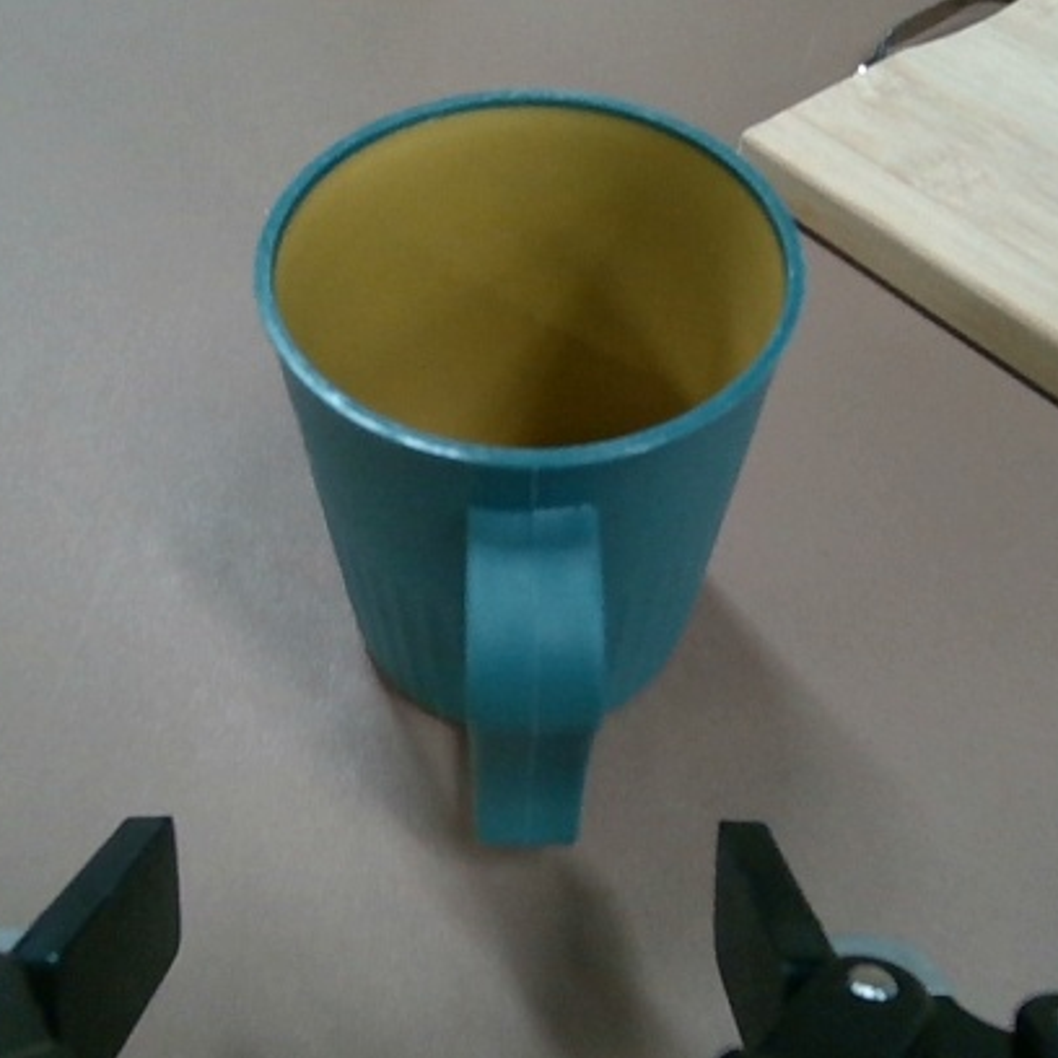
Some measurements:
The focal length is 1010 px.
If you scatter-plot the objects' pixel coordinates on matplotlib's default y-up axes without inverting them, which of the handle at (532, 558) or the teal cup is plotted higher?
the handle
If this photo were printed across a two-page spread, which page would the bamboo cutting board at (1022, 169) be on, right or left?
right
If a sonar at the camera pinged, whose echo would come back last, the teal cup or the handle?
the teal cup
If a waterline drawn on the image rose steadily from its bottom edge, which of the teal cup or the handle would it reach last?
the teal cup
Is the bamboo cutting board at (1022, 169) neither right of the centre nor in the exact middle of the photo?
no
